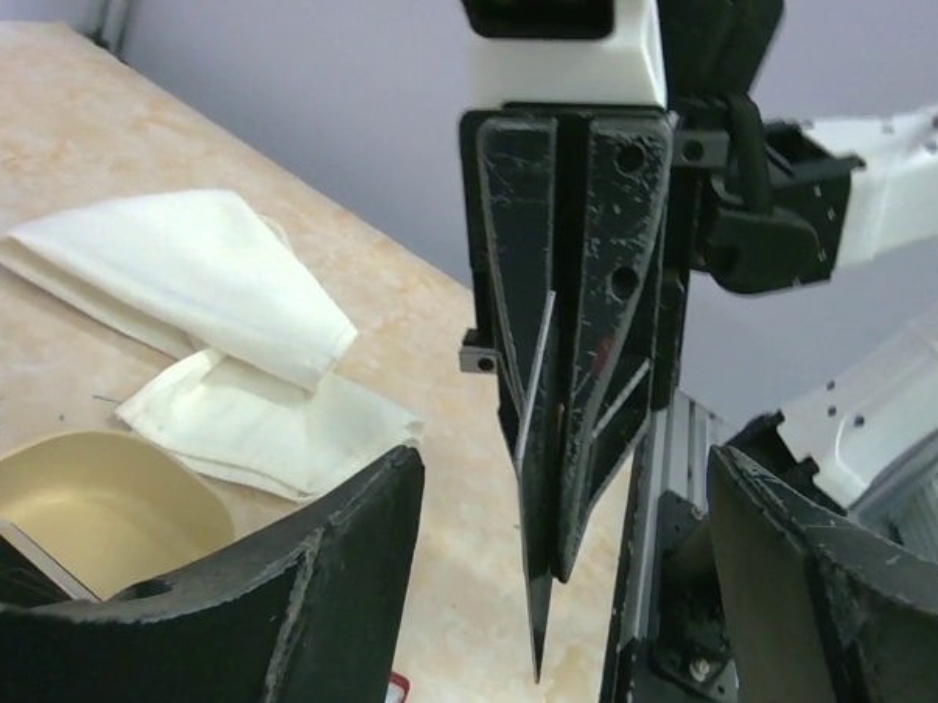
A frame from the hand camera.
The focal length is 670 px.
fingertips to the white cloth at (173, 263) under 100 centimetres? Write 1 for yes and 0 for no.
1
